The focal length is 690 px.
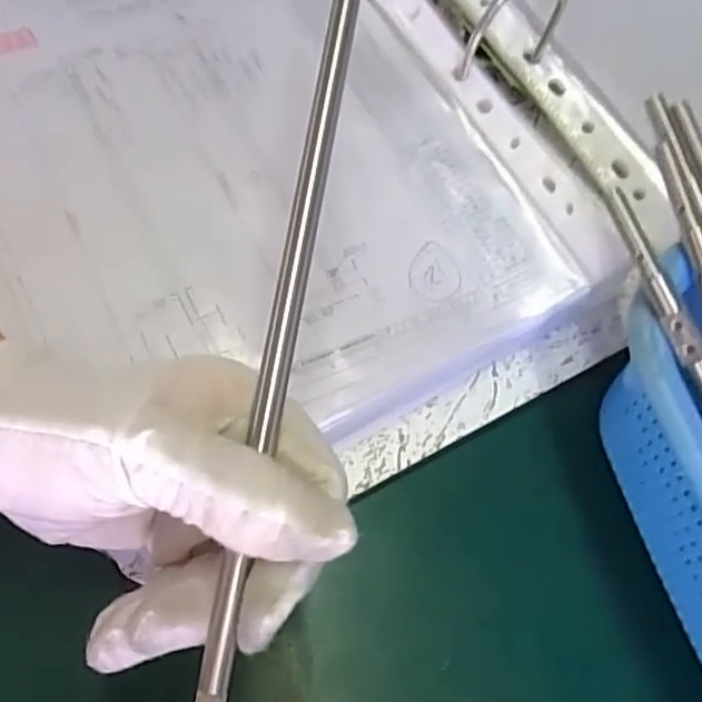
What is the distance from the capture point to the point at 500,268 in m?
0.30

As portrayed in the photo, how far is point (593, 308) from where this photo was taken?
0.32 m

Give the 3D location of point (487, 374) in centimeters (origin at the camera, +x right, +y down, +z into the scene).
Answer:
(5.4, 1.1, 29.5)

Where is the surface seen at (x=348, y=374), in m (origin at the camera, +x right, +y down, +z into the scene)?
(-0.002, 0.010, 0.263)

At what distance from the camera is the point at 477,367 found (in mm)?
292

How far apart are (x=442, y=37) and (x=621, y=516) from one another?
0.22 meters

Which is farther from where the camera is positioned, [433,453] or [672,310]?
[433,453]

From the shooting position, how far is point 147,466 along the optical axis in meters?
0.15

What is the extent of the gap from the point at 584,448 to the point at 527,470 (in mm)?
25

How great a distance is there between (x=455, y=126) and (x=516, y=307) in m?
0.09

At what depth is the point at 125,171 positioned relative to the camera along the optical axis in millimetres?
295

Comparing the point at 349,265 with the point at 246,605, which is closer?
the point at 246,605

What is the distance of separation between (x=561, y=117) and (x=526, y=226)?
7.0 cm

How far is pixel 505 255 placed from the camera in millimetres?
298

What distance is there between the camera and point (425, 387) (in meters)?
0.28

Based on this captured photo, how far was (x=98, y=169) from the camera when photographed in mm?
292

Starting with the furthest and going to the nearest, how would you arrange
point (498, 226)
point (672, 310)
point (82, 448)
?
point (498, 226), point (672, 310), point (82, 448)

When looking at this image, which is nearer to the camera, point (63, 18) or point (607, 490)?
point (607, 490)

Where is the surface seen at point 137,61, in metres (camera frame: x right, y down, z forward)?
(-0.099, -0.131, 0.322)

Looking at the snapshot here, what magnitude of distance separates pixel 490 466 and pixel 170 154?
18.8 cm

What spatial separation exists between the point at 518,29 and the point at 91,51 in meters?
0.20

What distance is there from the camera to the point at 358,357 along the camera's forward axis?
0.27 metres

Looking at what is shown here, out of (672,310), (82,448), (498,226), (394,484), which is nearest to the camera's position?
(82,448)
